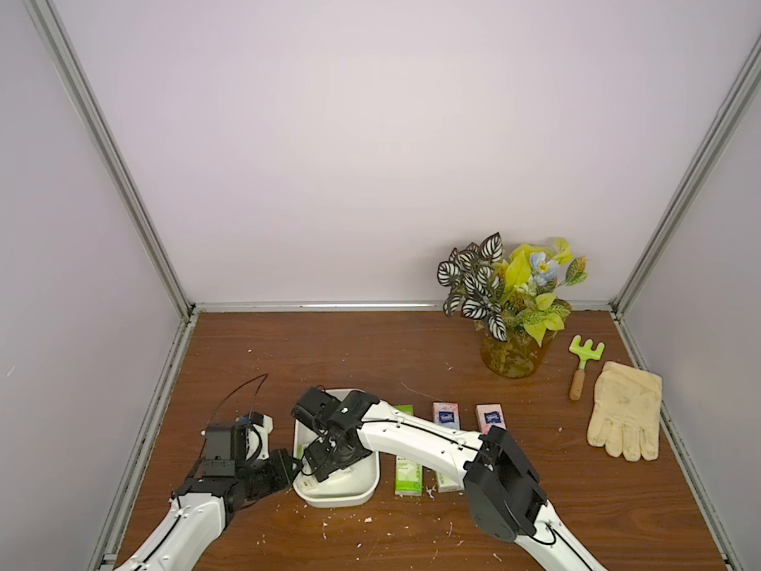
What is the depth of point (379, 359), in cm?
113.3
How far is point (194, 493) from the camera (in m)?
0.62
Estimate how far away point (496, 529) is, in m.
0.59
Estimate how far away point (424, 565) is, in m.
0.82
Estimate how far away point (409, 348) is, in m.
1.15
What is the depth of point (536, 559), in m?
0.64
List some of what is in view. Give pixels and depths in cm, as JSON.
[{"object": "potted artificial plant", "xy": [516, 304], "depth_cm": 93.0}]
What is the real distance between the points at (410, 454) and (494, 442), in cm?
11.9
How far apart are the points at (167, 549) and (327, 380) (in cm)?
62.3
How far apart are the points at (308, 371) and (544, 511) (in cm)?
65.3
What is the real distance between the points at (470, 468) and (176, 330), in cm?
98.5
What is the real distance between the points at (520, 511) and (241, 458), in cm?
42.1
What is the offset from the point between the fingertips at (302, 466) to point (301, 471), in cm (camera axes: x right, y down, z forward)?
0.2, 0.4, -2.3
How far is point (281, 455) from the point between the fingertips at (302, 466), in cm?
10.6
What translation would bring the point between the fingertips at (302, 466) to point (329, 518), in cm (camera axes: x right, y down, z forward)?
5.4, 9.8, -0.6
